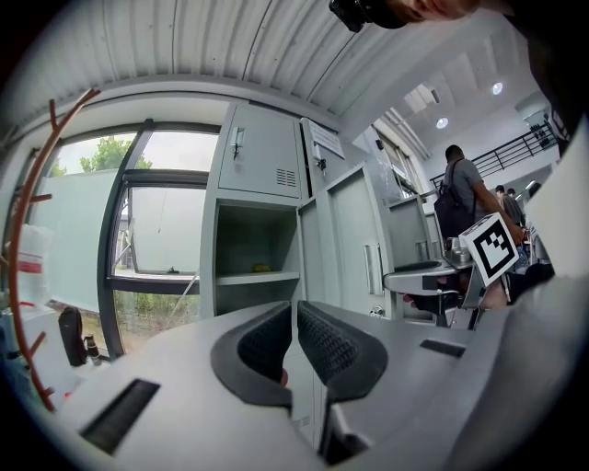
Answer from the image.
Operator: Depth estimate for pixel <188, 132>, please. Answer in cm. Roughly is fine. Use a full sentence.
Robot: In this image, the depth of pixel <188, 132> is roughly 104 cm.
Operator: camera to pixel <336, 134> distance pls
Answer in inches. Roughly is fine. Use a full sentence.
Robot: In this image, the depth of pixel <336, 134> is roughly 60 in.
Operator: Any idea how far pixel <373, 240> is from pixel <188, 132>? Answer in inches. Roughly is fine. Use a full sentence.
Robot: Pixel <188, 132> lies at a distance from pixel <373, 240> of about 71 in.
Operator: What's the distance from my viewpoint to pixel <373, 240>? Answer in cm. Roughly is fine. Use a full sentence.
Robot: Seen from the camera, pixel <373, 240> lies at a depth of 23 cm.
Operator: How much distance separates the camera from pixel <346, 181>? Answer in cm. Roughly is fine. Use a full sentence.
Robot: Measured from the camera, pixel <346, 181> is 28 cm away.
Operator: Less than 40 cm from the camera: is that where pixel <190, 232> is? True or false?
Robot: false
